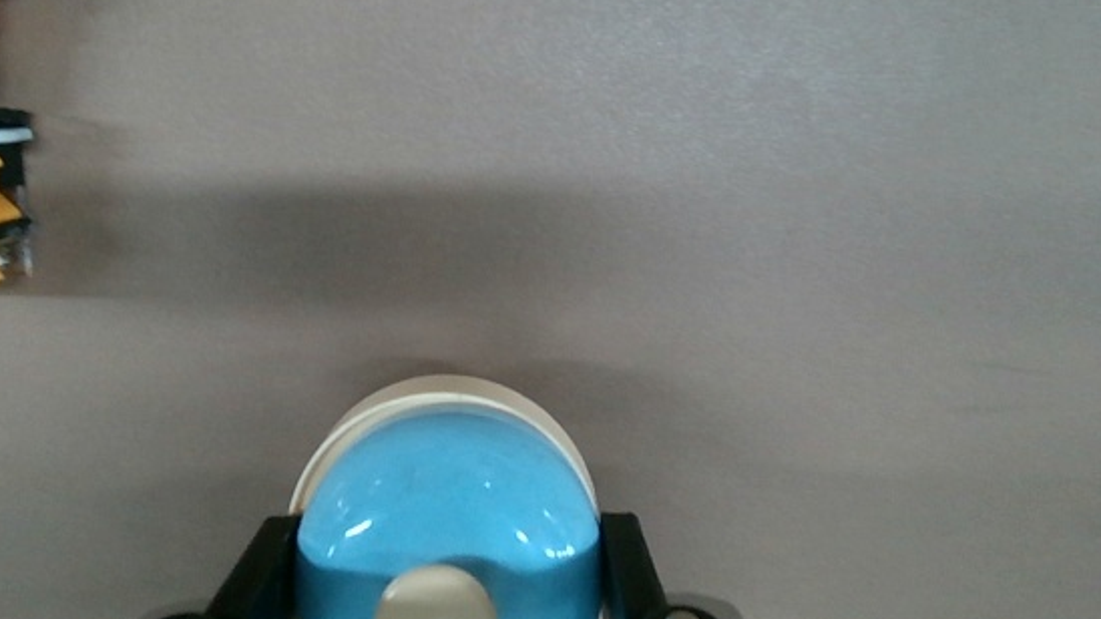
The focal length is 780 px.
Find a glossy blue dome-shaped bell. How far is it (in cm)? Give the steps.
Pixel: (449, 529)
Opposite edges: (300, 563), (597, 549)
Size in the image = sqrt((597 - 300)^2 + (563 - 549)^2) = 297 px
Actual size: about 5.2 cm
Distance = focal length * actual size / size in the image = 780 * 5.2 / 297 = 13.7 cm
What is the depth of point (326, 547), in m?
0.132
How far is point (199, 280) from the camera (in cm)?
19.1
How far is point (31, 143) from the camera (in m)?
0.187
